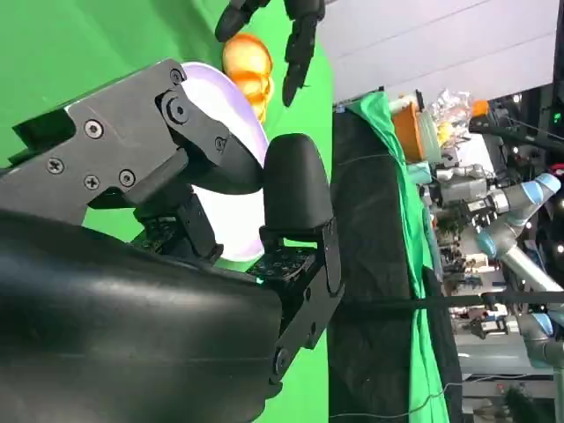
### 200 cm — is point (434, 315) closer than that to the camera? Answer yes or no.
yes

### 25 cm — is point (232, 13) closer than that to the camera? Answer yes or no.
no

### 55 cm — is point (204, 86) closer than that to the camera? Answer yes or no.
yes

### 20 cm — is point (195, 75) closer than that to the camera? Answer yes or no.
no

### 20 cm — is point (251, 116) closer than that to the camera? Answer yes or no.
no

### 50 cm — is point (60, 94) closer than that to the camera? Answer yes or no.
yes

